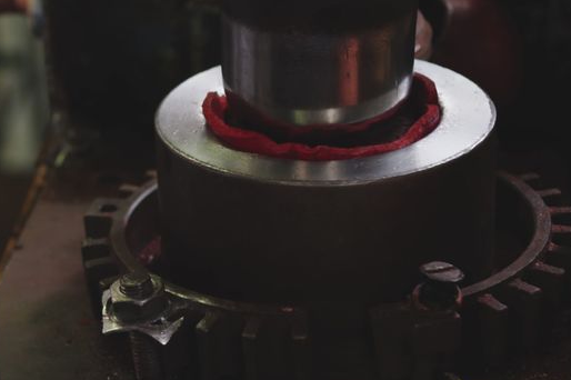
Input: length the red fabric at (311,133) please
Output: 10.0 cm
